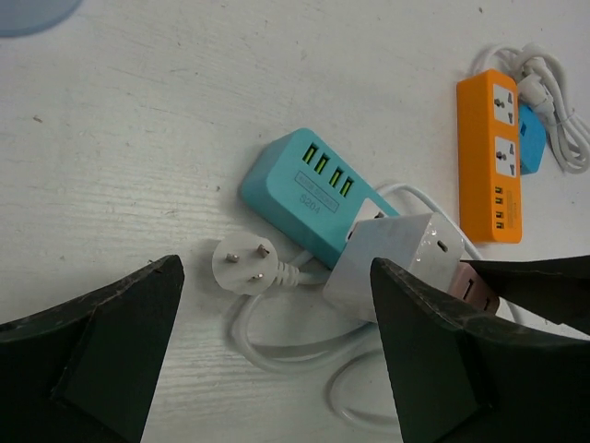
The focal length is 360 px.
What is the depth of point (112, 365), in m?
0.092
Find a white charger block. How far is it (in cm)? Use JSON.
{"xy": [365, 247], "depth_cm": 19.9}
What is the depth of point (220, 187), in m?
0.218
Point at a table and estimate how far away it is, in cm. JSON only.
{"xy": [139, 111], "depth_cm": 19.7}
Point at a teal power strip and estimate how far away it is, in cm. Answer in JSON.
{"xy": [295, 185], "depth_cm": 20.5}
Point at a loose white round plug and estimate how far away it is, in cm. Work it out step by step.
Pixel: (238, 263)
Edges: (258, 293), (274, 247)
Span in pixels = √((274 − 258)² + (293 − 247)²) = 49 px
Real span ≈ 2.8 cm
Depth = focal length × real span ÷ span in pixels = 360 × 2.8 ÷ 49 = 20.6 cm
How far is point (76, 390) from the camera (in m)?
0.078
